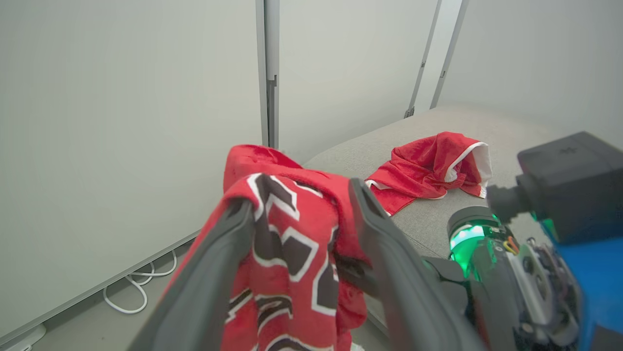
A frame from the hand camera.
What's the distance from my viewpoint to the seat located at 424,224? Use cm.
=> 42.0 cm
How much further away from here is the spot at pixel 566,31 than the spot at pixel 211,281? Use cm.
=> 82.6 cm
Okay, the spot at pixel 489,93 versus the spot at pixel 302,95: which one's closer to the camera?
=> The spot at pixel 302,95
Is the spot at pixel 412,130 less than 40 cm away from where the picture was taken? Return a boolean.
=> False
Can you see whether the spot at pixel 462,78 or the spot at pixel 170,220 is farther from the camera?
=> The spot at pixel 462,78
